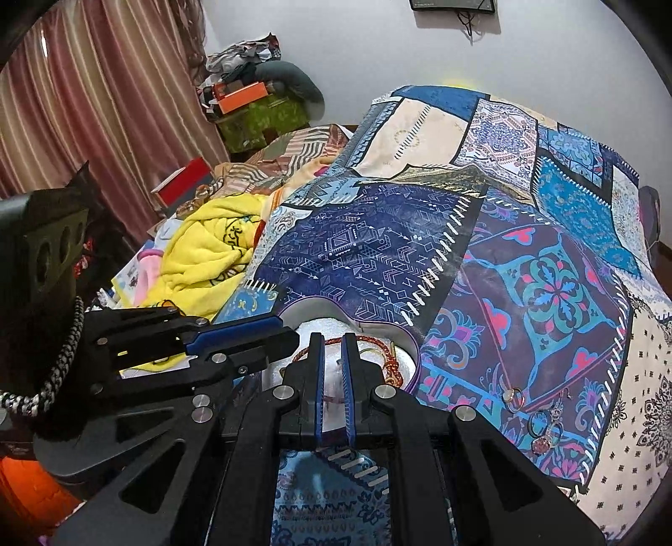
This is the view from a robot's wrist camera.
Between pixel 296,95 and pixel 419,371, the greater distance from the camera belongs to pixel 296,95.
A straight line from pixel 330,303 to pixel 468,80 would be 137.0 centimetres long.
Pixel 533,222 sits 19.4 centimetres from the camera.
